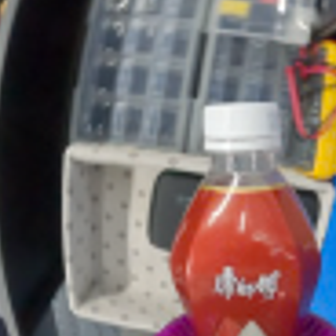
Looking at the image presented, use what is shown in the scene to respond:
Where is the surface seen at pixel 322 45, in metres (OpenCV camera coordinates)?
(0.190, -0.162, 0.354)

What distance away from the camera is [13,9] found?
327mm

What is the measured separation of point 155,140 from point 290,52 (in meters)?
0.244

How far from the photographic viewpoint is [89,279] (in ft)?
1.585

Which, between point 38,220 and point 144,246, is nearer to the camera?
point 144,246

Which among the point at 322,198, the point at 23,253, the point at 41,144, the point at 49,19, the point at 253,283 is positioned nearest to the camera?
the point at 253,283

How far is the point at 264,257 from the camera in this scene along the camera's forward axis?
3.45 inches

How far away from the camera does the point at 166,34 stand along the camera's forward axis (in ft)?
1.483

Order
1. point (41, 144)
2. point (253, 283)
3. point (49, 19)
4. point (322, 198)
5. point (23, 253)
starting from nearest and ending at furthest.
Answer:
point (253, 283) < point (322, 198) < point (49, 19) < point (23, 253) < point (41, 144)

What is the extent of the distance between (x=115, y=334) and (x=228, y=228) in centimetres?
79.8

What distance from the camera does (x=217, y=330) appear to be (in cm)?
9.6

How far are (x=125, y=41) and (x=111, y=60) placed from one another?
0.035 meters

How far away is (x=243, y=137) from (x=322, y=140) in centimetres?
29.5

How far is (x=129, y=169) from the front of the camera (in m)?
0.470

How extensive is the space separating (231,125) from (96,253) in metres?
0.448

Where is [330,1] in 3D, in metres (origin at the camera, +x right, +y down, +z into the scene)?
(0.185, -0.210, 0.316)

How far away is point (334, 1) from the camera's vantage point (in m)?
0.306

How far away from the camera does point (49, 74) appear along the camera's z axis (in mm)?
498

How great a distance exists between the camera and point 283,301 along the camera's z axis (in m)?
0.089

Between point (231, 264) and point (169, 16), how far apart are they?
439mm

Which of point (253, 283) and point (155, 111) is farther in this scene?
point (155, 111)

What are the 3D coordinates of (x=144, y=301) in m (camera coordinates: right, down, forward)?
(-0.047, 0.211, 0.484)

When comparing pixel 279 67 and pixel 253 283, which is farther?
pixel 279 67
